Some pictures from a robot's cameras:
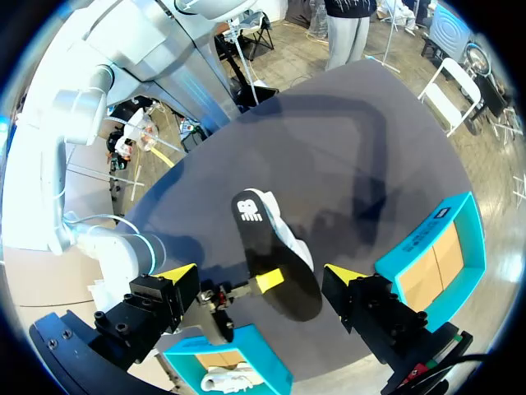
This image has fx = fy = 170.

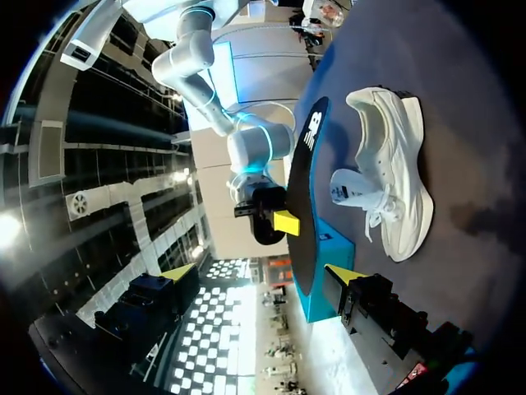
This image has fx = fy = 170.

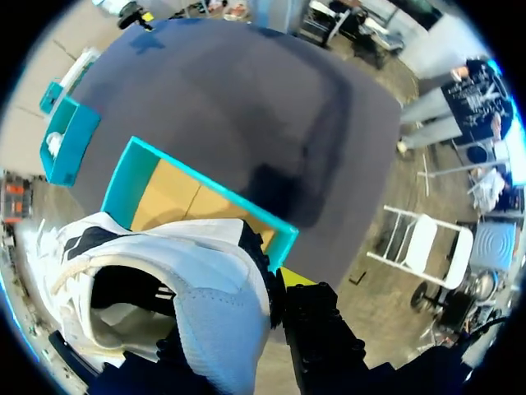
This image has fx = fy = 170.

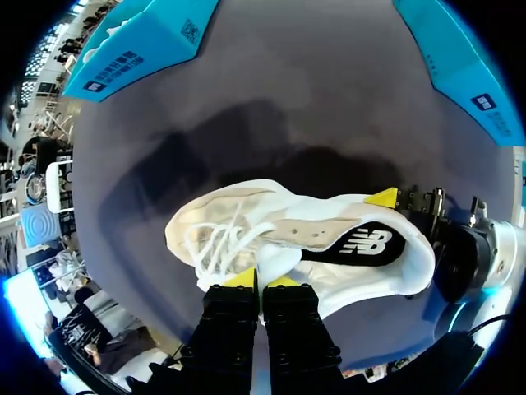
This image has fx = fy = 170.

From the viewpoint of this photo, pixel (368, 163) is 181mm away.
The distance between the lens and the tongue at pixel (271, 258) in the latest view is 108mm.
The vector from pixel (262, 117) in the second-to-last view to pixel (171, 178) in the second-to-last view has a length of 284mm.
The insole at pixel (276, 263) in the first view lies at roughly 256mm from the camera.
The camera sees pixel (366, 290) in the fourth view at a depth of 126mm.
